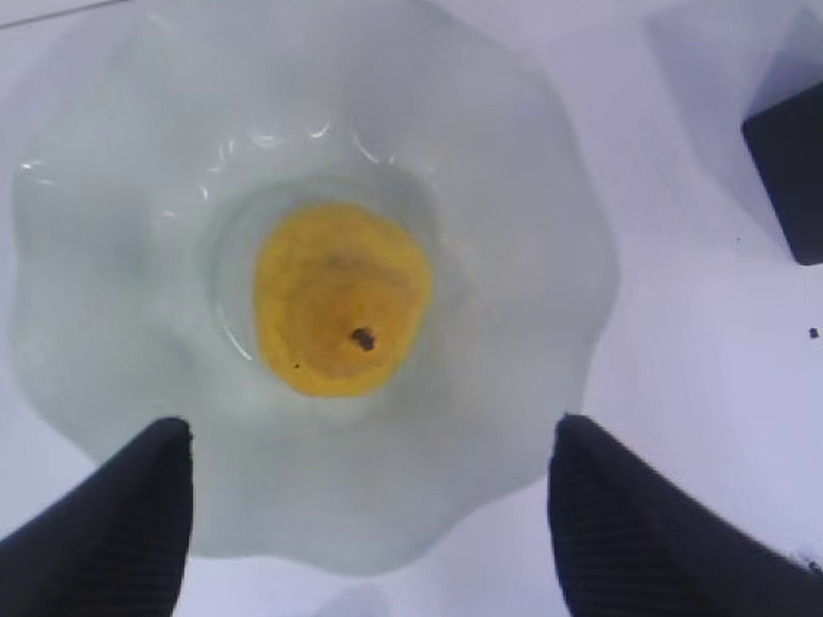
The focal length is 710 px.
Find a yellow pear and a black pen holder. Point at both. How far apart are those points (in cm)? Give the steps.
Yellow pear: at (343, 318), depth: about 29.4 cm
Black pen holder: at (793, 174), depth: about 30.4 cm
Difference in the image plane: about 19.9 cm
Depth difference = 30.4 - 29.4 = 1.0 cm
Distance = sqrt(difference in the image plane^2 + depth difference^2) = sqrt(19.9^2 + 1.0^2) = 19.9 cm
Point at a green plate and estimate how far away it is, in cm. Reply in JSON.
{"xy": [97, 244], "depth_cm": 28.4}
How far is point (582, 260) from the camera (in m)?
0.312
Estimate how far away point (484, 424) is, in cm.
30.2
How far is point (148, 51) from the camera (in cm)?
28.5
